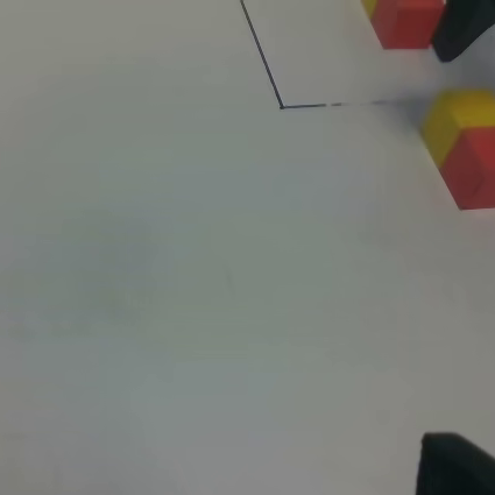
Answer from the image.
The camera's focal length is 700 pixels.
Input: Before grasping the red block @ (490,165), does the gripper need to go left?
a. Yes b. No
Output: b
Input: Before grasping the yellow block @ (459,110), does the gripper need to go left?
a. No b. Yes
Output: a
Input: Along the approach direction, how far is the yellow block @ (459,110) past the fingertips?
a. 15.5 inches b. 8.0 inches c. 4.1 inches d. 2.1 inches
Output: a
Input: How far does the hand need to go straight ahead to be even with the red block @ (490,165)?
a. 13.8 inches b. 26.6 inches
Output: a
